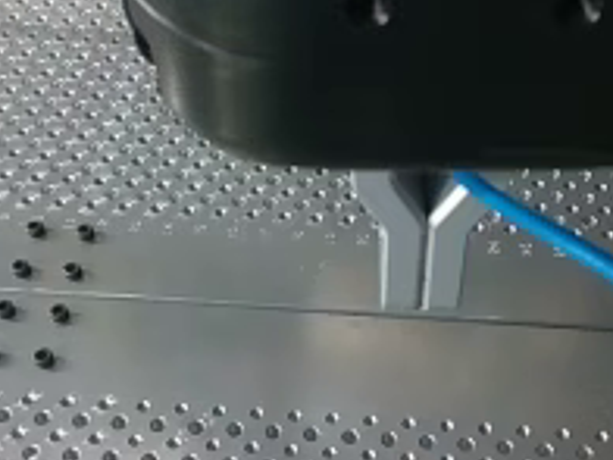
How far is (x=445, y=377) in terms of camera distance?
0.51 metres

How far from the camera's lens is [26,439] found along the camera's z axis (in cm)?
49.2

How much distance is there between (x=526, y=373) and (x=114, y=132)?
1.030 feet

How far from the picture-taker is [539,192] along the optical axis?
0.60 m

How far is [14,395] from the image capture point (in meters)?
0.51

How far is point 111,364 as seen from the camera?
521mm

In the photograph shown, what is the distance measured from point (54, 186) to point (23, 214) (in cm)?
2.8

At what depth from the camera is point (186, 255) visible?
571 mm

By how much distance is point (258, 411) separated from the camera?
502 mm

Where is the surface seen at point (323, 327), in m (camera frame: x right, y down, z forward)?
(0.010, 0.055, 0.535)

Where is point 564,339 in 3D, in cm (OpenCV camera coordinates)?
(14.5, 6.1, 52.7)

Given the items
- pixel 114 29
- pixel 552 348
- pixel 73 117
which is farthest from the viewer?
pixel 114 29

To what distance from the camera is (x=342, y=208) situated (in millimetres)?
595

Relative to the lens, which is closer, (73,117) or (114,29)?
(73,117)

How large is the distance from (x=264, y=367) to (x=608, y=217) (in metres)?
0.24

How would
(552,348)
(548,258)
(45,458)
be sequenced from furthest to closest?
(548,258) > (552,348) > (45,458)

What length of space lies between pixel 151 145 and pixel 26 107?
9.5cm

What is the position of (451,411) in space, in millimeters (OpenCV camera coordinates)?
(77, 96, 498)

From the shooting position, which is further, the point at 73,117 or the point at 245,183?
the point at 73,117

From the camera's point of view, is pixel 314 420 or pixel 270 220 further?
pixel 270 220

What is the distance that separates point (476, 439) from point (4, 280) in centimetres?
28.4

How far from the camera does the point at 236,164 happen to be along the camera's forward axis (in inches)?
24.46

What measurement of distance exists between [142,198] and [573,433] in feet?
0.97
